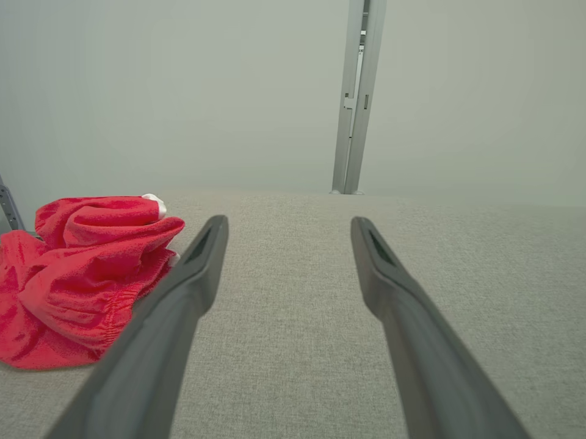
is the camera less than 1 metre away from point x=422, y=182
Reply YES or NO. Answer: YES.
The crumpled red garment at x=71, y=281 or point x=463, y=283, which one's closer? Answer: Should be the crumpled red garment at x=71, y=281.
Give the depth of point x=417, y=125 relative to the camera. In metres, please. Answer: That's 0.77 metres.
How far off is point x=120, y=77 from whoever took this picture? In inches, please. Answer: 28 inches from the camera.
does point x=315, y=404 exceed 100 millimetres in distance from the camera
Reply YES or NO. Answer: YES.
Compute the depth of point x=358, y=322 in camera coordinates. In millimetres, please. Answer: 273 millimetres.
